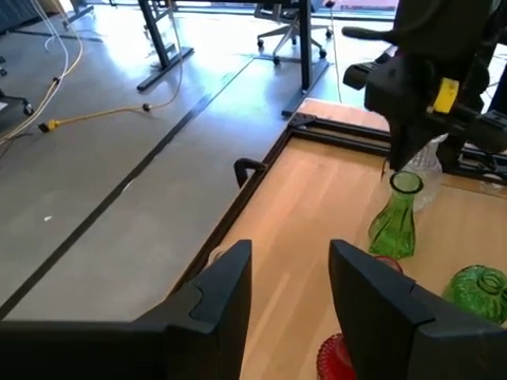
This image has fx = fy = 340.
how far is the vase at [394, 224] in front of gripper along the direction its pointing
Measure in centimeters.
The gripper's remaining advance to be level with the vase at [394, 224] is 30.3 centimeters.
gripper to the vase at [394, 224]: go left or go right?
With the gripper as reference, the vase at [394, 224] sits to the right.
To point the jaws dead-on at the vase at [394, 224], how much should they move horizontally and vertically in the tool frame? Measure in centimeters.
In the gripper's frame, pointing the fingers straight at the vase at [394, 224] calls for a shift of 16.5 centimeters right and 13.2 centimeters down.
